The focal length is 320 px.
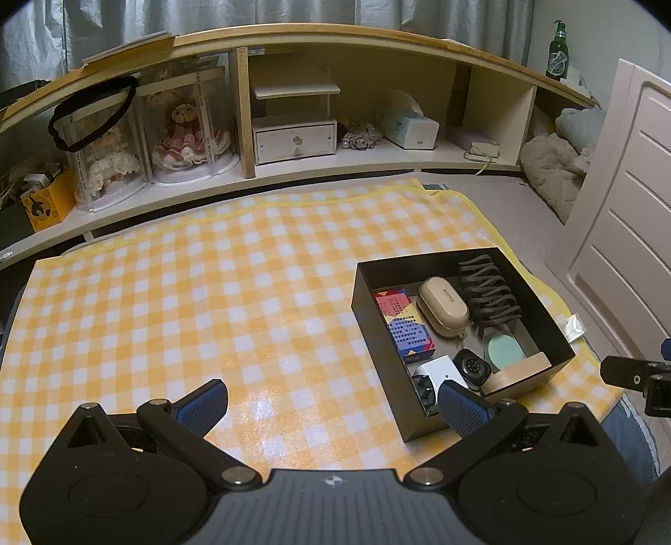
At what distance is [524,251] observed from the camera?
53.3cm

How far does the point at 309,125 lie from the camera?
607 millimetres

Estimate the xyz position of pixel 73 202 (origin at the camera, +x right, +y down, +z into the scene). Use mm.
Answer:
(-580, -176, 523)

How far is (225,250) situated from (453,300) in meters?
0.30

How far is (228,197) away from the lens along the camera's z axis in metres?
0.58

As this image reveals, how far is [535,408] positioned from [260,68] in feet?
2.43

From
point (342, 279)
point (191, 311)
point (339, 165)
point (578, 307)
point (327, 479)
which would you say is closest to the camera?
point (327, 479)

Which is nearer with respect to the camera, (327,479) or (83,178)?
(327,479)

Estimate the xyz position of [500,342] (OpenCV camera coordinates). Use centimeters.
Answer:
(19.6, 7.9, 33.6)

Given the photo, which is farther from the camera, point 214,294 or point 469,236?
point 469,236

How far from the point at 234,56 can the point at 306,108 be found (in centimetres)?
28.4

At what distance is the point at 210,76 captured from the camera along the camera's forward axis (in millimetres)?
468

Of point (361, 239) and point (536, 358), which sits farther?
point (361, 239)

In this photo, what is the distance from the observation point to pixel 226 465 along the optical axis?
5.9cm

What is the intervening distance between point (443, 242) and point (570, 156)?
49.0 cm

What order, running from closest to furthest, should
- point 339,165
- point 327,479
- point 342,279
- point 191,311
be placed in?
point 327,479 → point 191,311 → point 342,279 → point 339,165

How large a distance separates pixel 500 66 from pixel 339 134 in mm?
430

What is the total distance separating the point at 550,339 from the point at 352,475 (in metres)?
0.35

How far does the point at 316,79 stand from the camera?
0.56 m

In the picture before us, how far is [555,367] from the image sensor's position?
0.850 ft

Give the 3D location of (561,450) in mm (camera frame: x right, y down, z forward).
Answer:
(56, 42, 55)

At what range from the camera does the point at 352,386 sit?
30.4cm

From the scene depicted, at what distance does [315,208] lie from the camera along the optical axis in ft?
1.64
